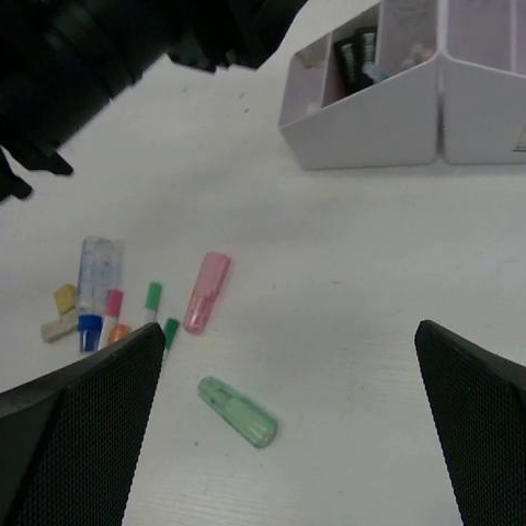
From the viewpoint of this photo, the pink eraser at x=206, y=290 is 43.0 centimetres away.
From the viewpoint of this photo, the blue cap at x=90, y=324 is 44.5 centimetres away.
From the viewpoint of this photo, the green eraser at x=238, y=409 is 37.8 centimetres away.
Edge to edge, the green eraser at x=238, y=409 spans 2.8 centimetres.
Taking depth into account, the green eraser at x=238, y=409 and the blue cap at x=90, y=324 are 18.7 centimetres apart.
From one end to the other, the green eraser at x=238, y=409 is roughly 8.5 centimetres.
